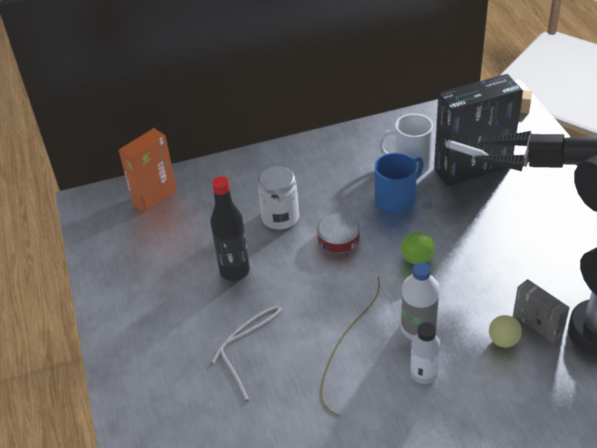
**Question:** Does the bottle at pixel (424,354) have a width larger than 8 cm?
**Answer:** no

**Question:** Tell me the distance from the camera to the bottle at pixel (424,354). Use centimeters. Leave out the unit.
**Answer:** 146

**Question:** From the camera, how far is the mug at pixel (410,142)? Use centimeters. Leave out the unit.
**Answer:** 184

